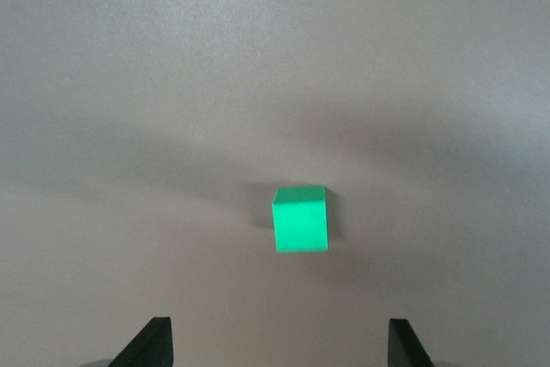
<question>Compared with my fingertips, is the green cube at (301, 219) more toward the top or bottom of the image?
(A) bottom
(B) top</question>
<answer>(B)</answer>
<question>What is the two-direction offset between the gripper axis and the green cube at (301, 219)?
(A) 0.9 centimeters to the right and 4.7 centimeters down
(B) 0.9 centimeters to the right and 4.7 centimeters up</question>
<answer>(B)</answer>
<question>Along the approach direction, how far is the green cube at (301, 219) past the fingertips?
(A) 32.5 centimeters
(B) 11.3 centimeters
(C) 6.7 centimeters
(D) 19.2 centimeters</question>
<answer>(C)</answer>
